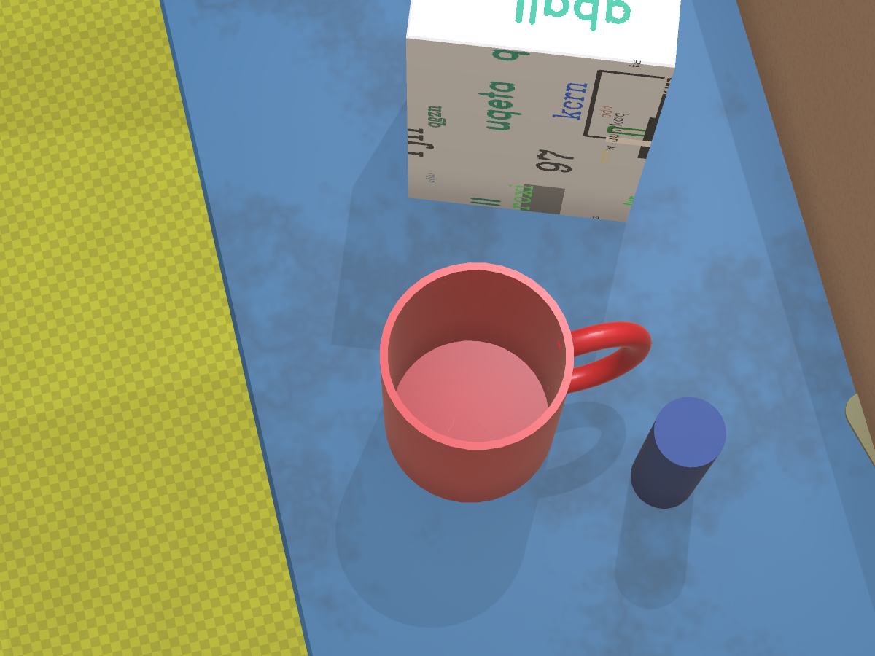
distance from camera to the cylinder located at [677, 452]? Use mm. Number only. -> 716
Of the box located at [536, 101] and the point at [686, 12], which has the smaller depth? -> box located at [536, 101]
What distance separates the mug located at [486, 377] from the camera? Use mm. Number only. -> 805
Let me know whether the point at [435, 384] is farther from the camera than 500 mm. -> Yes
